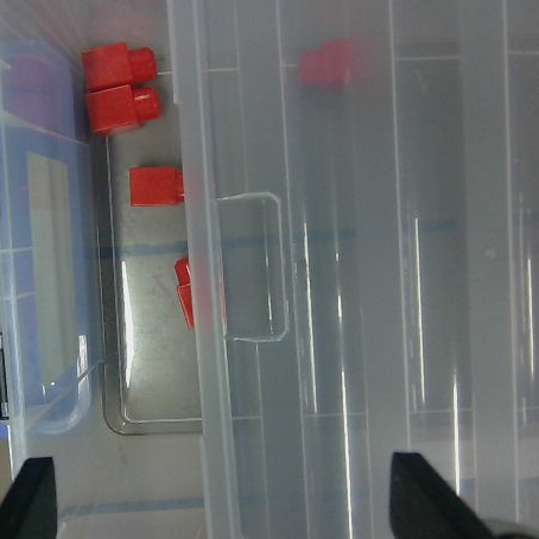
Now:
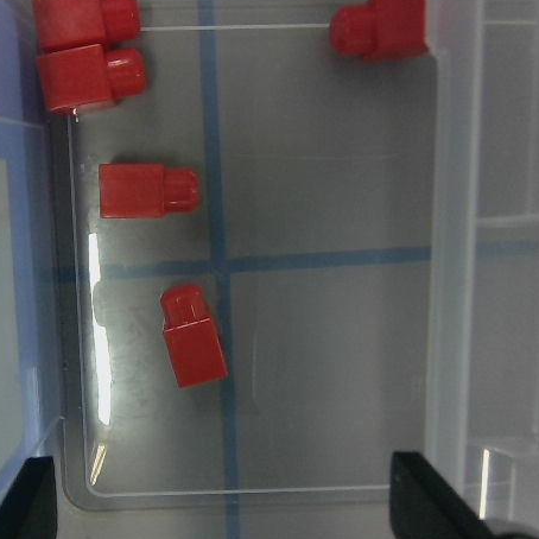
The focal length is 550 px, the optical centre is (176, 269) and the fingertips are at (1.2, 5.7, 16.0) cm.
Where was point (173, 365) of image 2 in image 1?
[184, 312]
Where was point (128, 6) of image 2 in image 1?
[148, 58]
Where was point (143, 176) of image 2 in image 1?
[160, 176]
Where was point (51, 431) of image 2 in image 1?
[96, 368]
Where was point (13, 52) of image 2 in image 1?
[69, 92]
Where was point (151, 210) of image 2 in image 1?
[167, 200]
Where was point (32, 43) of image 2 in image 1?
[81, 86]
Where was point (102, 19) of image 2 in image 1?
[130, 68]
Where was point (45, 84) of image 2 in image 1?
[91, 114]
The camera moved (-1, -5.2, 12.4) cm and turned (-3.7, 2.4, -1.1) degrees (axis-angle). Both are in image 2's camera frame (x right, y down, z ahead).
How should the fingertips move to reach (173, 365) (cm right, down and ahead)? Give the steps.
In image 1: (184, 312)
Lens distortion: small
With the camera's turn undone = (184, 312) rotated by (3.7, -2.4, 1.1) degrees = (160, 276)
Parallax in y = 276 - 365 = -89 px
Pixels from centre = 276 - 269 = 7 px
Depth = (focal length * move down - pixels from centre * move ahead) / parallax = (550 * (-5.2) - 7 * 12.4) / (-89) = (-2860 - 86.8) / (-89) = -2946.8 / (-89) = 33.1 cm
Right of the camera = (x - centre x) * depth / focal length = (173 - 176) * 33.1 / 550 = -0.2 cm
Down from the camera = (y - centre y) * depth / focal length = (365 - 269) * 33.1 / 550 = 5.8 cm
Offset = (right, down, depth) - fingertips = (-0.2, 5.8, 33.1) - (1.2, 5.7, 16.0) = (-1.4, 0.1, 17.1) cm
Between the fingers? no
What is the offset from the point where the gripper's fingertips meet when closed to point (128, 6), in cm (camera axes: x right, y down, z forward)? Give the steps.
In image 1: (148, 58)
Lens distortion: small, but the point shifts too little to triangulate reliably
Estimated depth ~ 30.6 cm
Right of the camera = (x - centre x) * depth / focal length = (128 - 176) * 30.6 / 550 = -2.7 cm
Down from the camera = (y - centre y) * depth / focal length = (6 - 269) * 30.6 / 550 = -14.6 cm
Offset = (right, down, depth) - fingertips = (-2.7, -14.6, 30.6) - (1.2, 5.7, 16.0) = (-3.9, -20.3, 14.6) cm
Between the fingers? no
